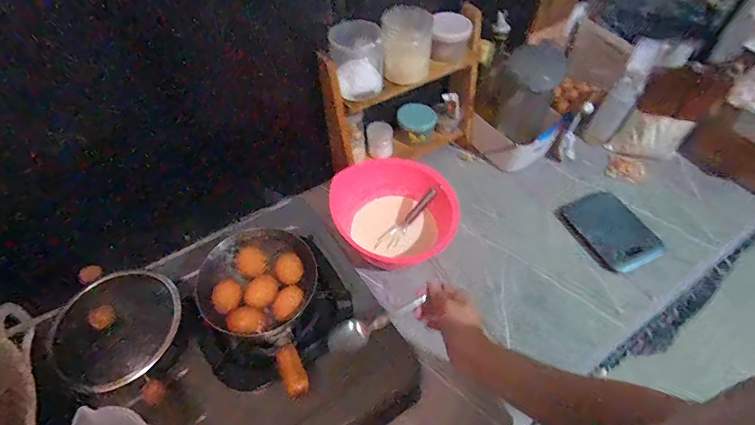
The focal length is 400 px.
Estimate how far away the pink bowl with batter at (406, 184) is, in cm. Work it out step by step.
Edges: (330, 213), (460, 213)
Physical size ≈ 26.1 cm
Size in the image = 460 - 330 = 130 px
Distance = focal length * physical size / size in the image = 400 * 26.1 / 130 = 80.3 cm
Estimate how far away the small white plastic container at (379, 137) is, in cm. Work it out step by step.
Edges: (379, 121), (379, 158)
Physical size ≈ 8.1 cm
Size in the image = 158 - 121 = 37 px
Distance = focal length * physical size / size in the image = 400 * 8.1 / 37 = 87.6 cm
